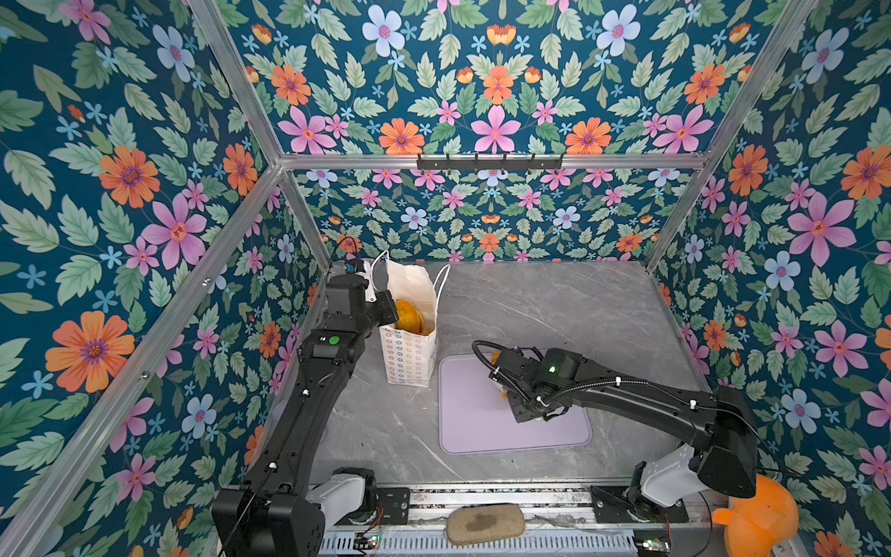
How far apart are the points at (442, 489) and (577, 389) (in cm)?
48.1
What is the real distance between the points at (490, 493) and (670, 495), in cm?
37.3
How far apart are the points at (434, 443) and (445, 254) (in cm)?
65.6
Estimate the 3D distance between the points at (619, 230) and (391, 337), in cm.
85.3
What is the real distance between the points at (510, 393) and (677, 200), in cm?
83.5
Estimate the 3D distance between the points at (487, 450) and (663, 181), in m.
0.91
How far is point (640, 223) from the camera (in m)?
1.14
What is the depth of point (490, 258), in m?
1.27
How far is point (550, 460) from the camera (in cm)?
82.3
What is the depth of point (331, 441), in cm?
85.9
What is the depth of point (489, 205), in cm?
108.8
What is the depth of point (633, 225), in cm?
114.0
